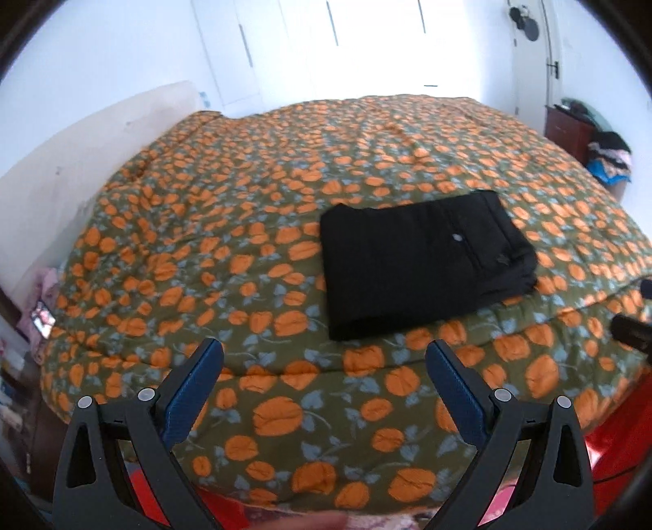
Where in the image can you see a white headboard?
[82,142]

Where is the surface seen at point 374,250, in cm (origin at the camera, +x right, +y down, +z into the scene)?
(7.8, -2.9, 36.9)

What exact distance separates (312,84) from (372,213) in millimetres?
2068

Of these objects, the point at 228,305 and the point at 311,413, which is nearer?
the point at 311,413

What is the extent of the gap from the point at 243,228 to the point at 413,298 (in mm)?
375

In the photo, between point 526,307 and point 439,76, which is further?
point 439,76

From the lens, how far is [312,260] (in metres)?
0.395

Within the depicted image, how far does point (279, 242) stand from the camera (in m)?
0.452

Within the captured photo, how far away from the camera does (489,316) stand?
248 mm

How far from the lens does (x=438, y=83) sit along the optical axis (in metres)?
1.638

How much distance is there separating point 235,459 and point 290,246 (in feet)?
1.129

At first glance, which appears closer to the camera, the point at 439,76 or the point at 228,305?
the point at 228,305

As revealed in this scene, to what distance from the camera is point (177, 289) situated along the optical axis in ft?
1.356

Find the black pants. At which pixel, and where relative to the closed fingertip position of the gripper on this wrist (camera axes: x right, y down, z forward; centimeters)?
(424,261), offset (14.3, -4.7, 20.4)

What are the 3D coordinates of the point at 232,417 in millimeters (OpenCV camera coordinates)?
(-102, 166, 235)

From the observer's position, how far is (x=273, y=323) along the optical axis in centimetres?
32.1

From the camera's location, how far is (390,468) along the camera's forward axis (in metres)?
0.176

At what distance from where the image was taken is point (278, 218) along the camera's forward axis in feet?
1.678

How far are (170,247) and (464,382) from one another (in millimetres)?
622
